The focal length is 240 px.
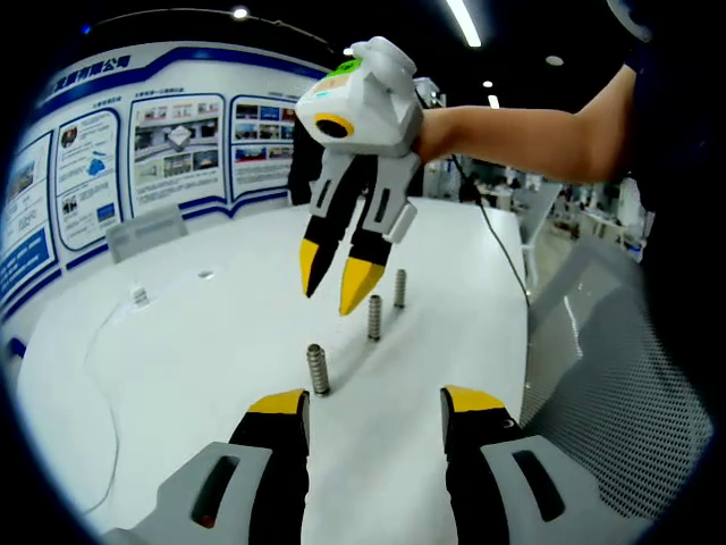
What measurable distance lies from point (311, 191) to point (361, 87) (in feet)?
5.215

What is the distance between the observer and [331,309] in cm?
34.8

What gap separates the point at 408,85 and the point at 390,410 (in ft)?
0.827

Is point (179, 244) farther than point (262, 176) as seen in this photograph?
No

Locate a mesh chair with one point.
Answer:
[614,375]

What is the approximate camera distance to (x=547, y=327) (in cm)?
27.7

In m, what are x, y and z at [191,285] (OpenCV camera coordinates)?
(-0.374, 0.013, 0.403)

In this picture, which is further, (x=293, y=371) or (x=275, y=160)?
(x=275, y=160)

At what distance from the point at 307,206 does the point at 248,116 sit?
159.1 centimetres

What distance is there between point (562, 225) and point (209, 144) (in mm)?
6277

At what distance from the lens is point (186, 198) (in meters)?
1.606

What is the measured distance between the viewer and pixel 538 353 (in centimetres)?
26.0

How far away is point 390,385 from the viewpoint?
0.222 meters

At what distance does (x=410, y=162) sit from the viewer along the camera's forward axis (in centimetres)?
15.5

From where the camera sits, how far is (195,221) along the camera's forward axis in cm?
177.5

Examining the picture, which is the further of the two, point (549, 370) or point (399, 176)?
point (549, 370)

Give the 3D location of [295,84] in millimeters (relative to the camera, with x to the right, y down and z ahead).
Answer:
(-878, -2294, 2058)

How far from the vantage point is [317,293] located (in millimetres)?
388
